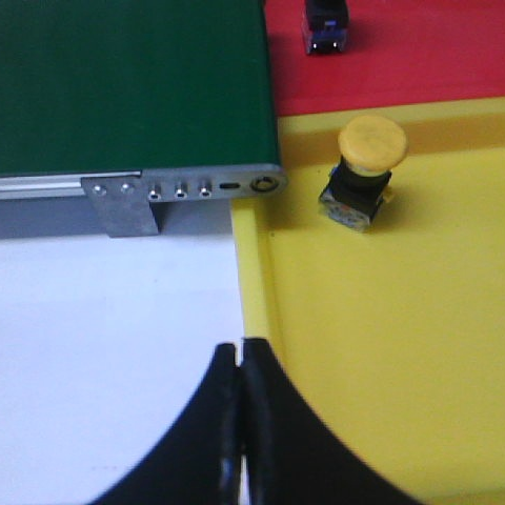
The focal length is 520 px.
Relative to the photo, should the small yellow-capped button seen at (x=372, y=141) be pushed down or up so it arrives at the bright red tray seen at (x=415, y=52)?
up
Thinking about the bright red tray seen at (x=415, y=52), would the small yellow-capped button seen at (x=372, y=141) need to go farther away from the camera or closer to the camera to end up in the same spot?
farther
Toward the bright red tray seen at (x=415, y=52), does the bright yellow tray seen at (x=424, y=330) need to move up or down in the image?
up
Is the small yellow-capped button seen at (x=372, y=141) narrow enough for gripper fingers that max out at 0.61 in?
no
